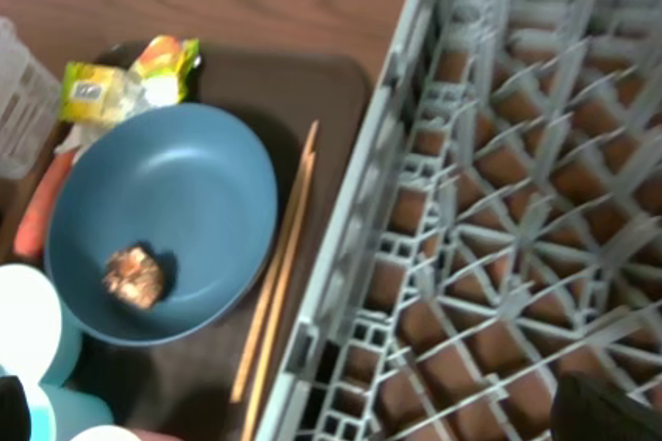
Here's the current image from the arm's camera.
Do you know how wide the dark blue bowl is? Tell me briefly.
20.1 centimeters or so.
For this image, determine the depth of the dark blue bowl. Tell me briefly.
Estimated at 46.1 centimeters.
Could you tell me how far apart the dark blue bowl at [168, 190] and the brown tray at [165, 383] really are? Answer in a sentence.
The distance is about 16.9 centimeters.
